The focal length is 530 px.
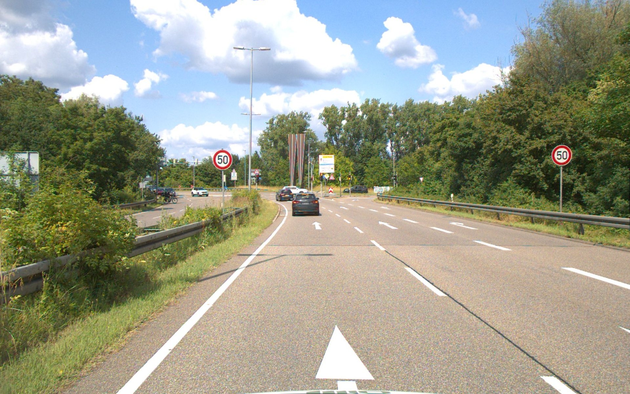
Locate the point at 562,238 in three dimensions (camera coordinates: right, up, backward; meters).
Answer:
(8.31, -1.44, -18.13)

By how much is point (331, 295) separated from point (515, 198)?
25496 mm

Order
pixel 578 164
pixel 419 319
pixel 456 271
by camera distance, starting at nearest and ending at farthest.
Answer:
pixel 419 319 < pixel 456 271 < pixel 578 164

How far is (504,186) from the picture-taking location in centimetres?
3241

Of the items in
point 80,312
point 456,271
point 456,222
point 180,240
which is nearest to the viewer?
point 80,312

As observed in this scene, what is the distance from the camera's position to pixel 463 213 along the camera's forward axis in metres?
30.7

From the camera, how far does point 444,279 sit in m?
9.44

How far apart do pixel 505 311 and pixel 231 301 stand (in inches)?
146

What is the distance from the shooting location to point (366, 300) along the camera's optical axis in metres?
7.66

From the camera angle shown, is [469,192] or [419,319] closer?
[419,319]

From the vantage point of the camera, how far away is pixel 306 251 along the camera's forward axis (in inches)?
554

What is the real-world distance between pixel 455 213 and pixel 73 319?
28203 millimetres

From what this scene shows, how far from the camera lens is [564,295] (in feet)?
26.6

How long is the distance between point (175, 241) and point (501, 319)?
7214 millimetres

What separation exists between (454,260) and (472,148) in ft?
96.5

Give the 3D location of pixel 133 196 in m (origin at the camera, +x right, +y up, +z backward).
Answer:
(-19.50, -0.26, -55.30)

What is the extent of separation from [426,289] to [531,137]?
27.1 m

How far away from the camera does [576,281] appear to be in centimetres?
933

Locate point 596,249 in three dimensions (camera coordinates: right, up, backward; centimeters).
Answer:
(779, -149, -1496)

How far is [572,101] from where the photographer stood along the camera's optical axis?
119ft

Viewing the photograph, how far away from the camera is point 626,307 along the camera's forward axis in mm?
7284

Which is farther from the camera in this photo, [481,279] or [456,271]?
[456,271]
